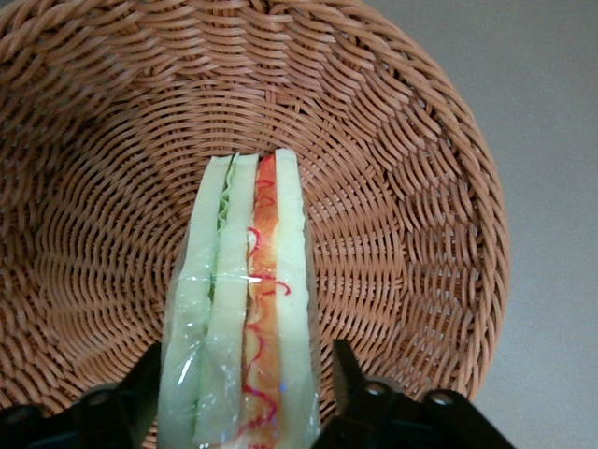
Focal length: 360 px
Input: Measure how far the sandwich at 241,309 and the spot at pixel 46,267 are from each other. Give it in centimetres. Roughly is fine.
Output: 15 centimetres
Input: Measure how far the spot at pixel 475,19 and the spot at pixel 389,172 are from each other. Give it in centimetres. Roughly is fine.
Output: 11 centimetres
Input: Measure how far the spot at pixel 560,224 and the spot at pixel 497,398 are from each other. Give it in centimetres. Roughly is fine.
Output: 12 centimetres
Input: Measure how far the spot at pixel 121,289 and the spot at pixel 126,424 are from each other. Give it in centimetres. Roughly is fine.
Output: 13 centimetres
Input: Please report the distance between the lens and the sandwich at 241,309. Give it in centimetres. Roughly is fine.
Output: 13 centimetres
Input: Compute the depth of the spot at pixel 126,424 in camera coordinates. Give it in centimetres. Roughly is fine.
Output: 9 centimetres
